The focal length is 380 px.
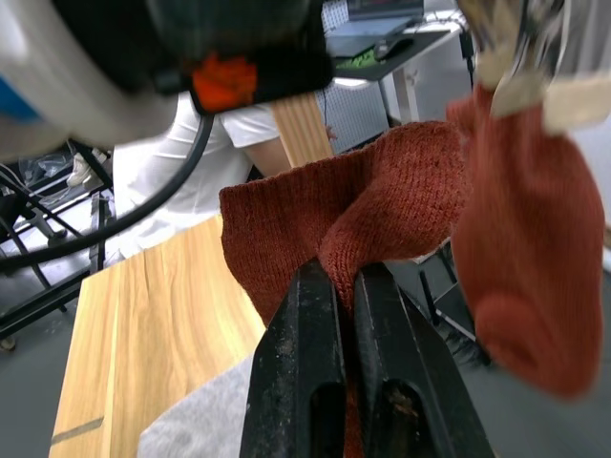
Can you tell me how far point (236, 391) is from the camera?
291mm

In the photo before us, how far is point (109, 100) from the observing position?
0.100 meters

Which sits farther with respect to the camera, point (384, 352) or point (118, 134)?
point (118, 134)

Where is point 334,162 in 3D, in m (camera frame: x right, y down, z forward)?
(0.008, -0.018, 0.105)

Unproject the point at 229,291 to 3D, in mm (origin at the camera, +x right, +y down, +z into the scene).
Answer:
(-80, 69, 394)

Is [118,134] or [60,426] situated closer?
[118,134]

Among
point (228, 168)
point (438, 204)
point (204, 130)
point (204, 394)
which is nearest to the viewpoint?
point (438, 204)

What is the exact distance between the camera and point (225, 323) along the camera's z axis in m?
0.359

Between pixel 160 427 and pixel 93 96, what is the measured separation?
0.885ft

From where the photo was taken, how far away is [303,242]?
0.345ft

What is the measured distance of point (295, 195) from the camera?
106mm

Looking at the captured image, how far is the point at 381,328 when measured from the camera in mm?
65

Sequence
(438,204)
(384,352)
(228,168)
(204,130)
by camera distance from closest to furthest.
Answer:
1. (384,352)
2. (438,204)
3. (204,130)
4. (228,168)

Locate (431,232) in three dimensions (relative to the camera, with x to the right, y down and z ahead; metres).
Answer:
(0.029, 0.001, 0.086)

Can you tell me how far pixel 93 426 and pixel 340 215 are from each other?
334 millimetres

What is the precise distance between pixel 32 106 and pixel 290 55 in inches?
2.63

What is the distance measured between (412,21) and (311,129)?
900 millimetres

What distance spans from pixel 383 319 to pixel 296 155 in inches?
13.60

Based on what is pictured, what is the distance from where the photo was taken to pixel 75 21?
8.6cm

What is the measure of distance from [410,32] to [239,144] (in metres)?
0.596

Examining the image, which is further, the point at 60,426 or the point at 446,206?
the point at 60,426

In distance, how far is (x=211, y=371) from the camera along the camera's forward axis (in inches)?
12.61

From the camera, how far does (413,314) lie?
0.224 feet
